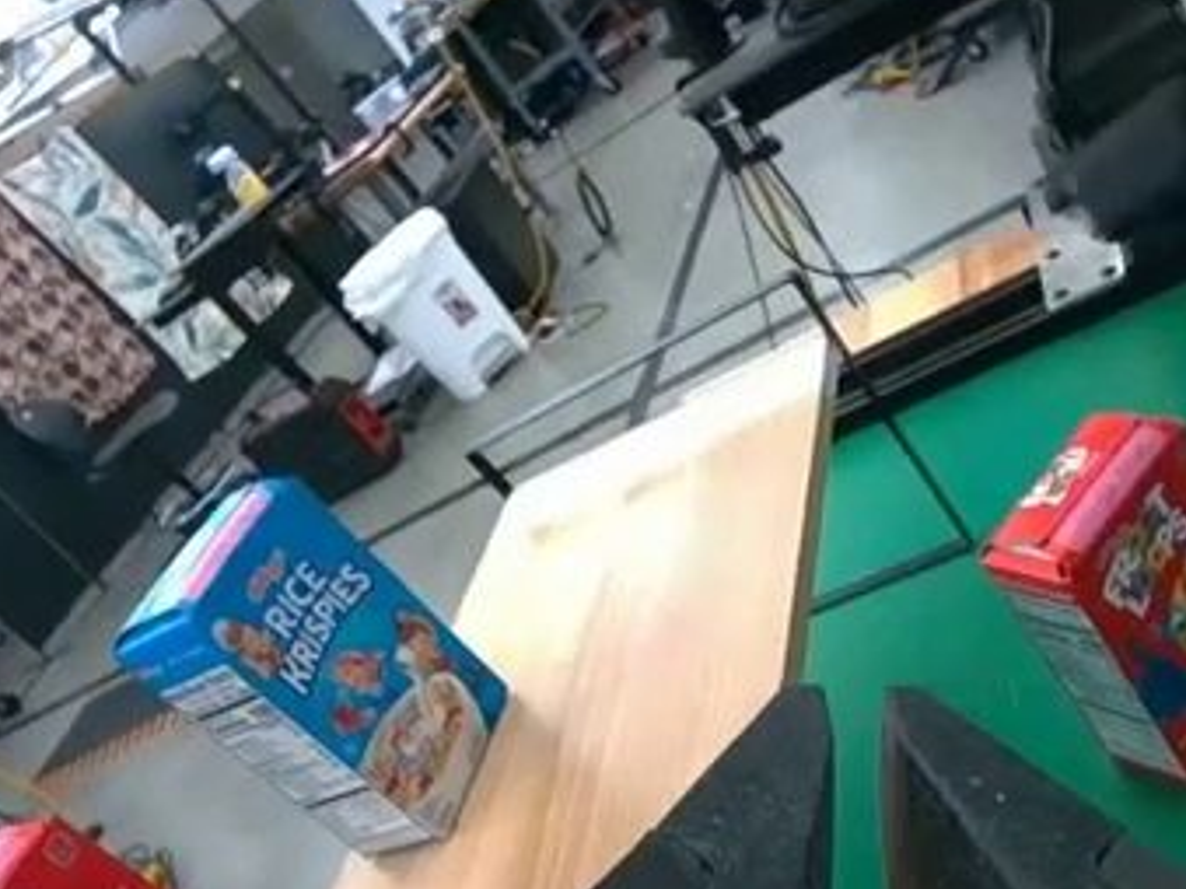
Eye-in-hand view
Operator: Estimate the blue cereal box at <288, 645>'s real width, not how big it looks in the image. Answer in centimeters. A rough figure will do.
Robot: Around 8 cm across.
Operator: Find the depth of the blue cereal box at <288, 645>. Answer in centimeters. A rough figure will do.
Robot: I'd say 37 cm.
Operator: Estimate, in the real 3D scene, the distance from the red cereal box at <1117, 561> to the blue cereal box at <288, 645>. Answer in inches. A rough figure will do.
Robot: Somewhere around 11 in.
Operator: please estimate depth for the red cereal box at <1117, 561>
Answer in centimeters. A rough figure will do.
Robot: It's 37 cm away.
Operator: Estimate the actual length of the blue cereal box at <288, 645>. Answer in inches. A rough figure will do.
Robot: It comes to about 5 in.
